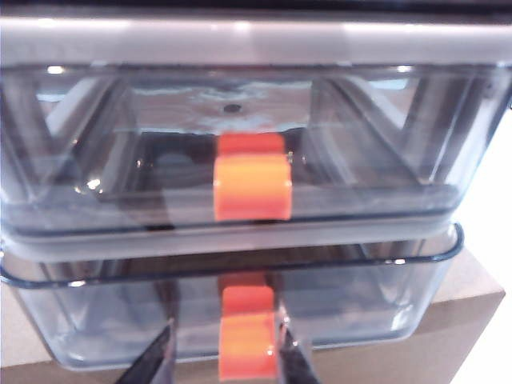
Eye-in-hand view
From the fingertips, the distance to the brown cardboard box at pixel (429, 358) comes to 4.9 inches.
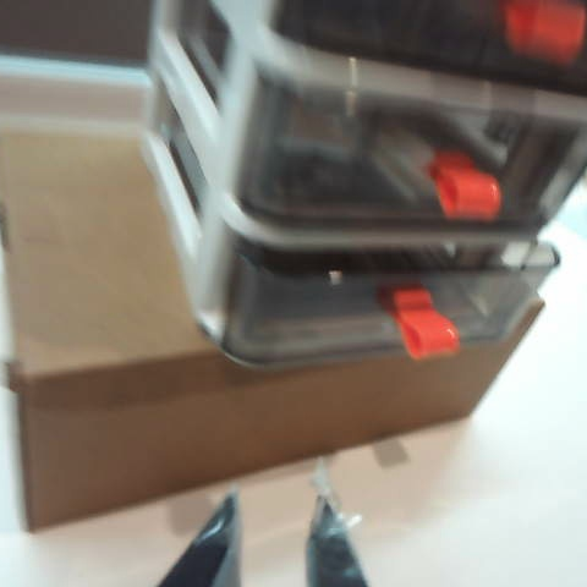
From the fingertips, the distance to the drawer at pixel (300, 306) comes to 3.9 inches.
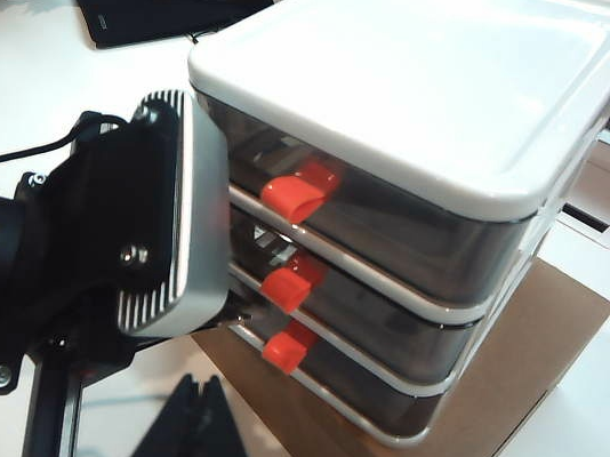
From the fingertips, the distance to the brown cardboard box at pixel (553, 315) comes to 10.6 inches.
